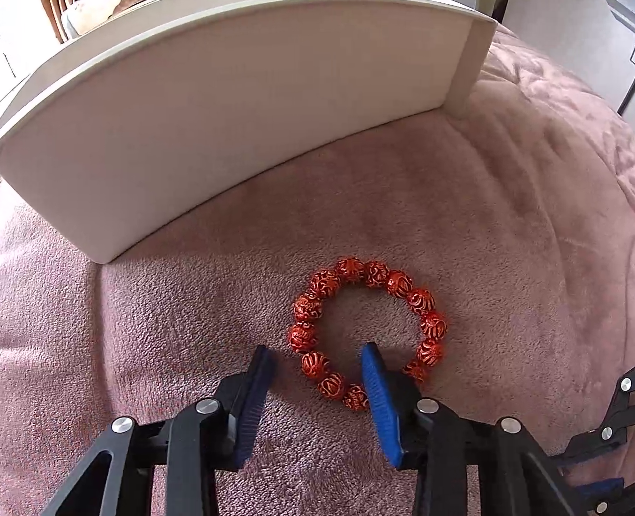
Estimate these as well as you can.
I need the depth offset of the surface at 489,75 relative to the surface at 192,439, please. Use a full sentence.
The depth gap between the surface at 192,439 and the farther surface at 489,75 is 7.2 inches.
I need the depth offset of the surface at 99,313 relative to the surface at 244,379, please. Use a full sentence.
The depth gap between the surface at 244,379 and the farther surface at 99,313 is 1.1 inches.
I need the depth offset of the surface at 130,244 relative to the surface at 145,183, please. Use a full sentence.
The depth gap between the surface at 145,183 and the farther surface at 130,244 is 0.8 inches.
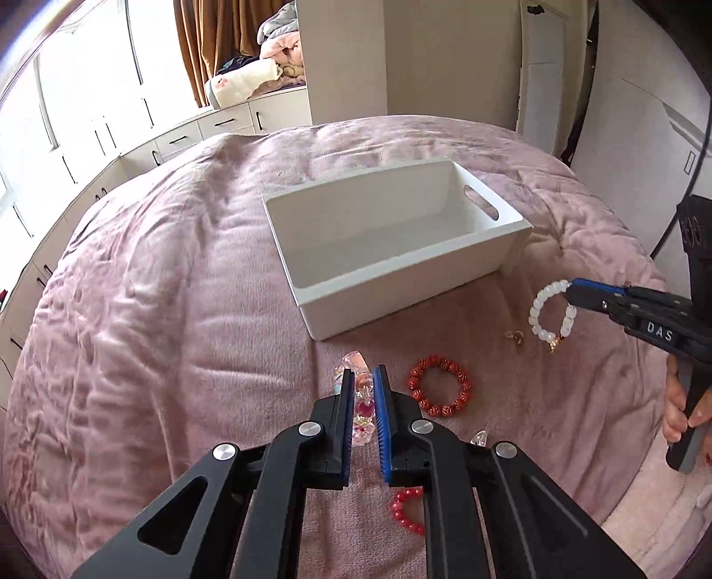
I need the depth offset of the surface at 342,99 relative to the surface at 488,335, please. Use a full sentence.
The depth gap between the surface at 488,335 and the farther surface at 342,99 is 29.3 inches.
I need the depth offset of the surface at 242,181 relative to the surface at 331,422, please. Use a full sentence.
The depth gap between the surface at 331,422 and the farther surface at 242,181 is 17.3 inches.
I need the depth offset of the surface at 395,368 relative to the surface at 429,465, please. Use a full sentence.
The depth gap between the surface at 429,465 and the farther surface at 395,368 is 9.0 inches.
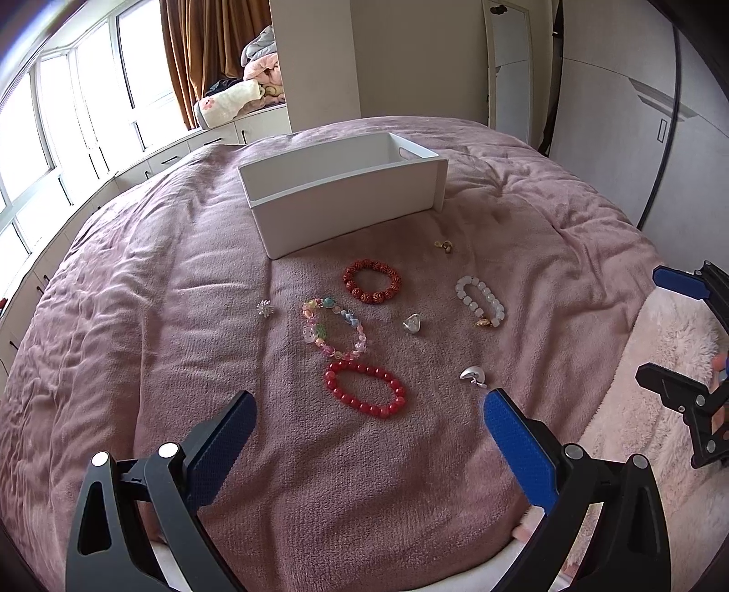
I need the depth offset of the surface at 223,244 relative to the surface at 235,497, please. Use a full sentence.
The depth gap between the surface at 235,497 and the farther surface at 223,244 is 8.1 inches.
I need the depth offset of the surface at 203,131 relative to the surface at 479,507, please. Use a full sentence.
The depth gap between the surface at 479,507 and the farther surface at 203,131 is 44.2 inches.
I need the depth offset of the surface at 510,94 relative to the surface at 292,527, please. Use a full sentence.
The depth gap between the surface at 292,527 and the farther surface at 510,94 is 40.6 inches.
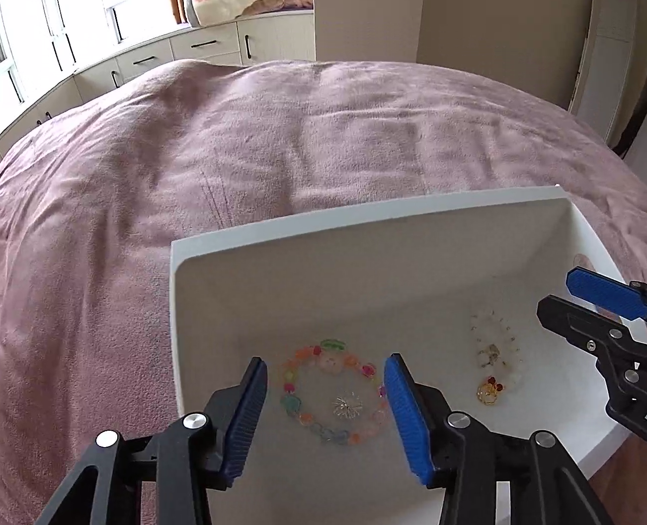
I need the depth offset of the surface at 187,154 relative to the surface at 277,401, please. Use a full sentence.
The depth gap between the surface at 277,401 and the farther surface at 187,154 is 5.9 inches.
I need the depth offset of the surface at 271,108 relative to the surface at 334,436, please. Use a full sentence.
The depth gap between the surface at 334,436 and the farther surface at 271,108 is 9.3 inches.
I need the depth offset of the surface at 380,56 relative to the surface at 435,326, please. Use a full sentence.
The depth gap between the surface at 435,326 and the farther surface at 380,56 is 28.9 inches.
